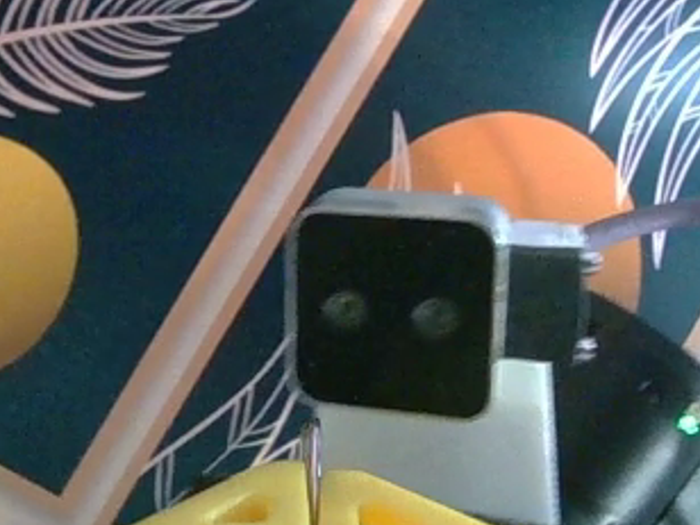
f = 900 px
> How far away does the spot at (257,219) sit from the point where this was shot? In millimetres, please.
649
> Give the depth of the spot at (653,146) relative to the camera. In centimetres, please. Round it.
69
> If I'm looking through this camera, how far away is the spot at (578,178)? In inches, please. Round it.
27
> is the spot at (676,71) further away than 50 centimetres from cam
yes
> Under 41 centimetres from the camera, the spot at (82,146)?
no
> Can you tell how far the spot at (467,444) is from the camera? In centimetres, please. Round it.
20
